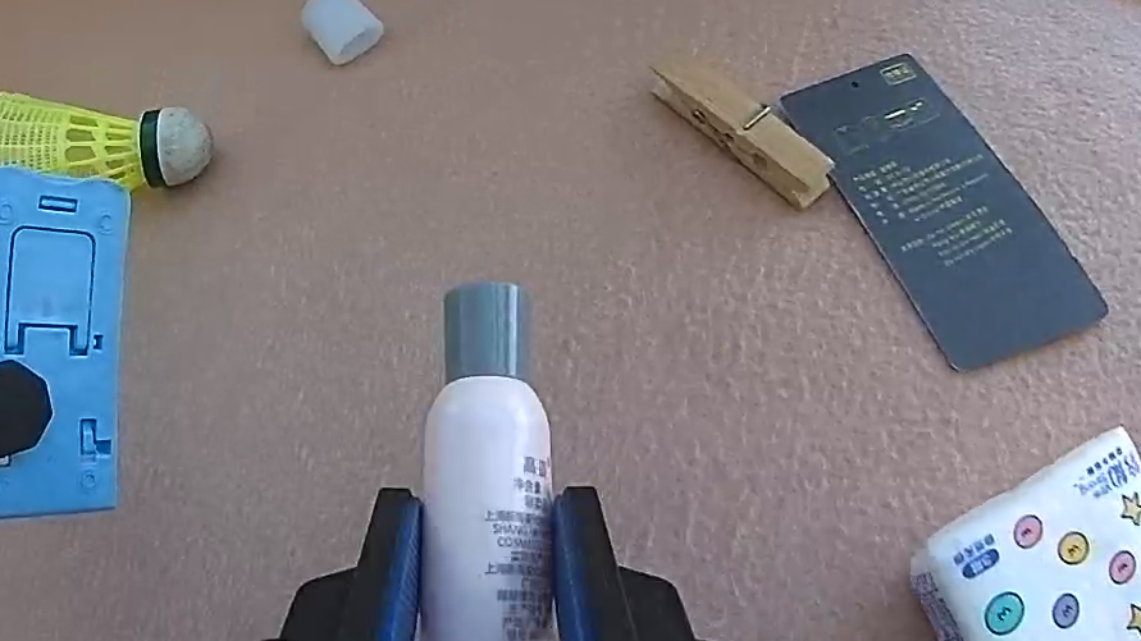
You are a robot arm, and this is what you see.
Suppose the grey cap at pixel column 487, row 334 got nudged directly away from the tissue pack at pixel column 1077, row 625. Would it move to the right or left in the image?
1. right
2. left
2.

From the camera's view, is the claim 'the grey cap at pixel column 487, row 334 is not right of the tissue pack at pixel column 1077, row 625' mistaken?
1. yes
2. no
2.

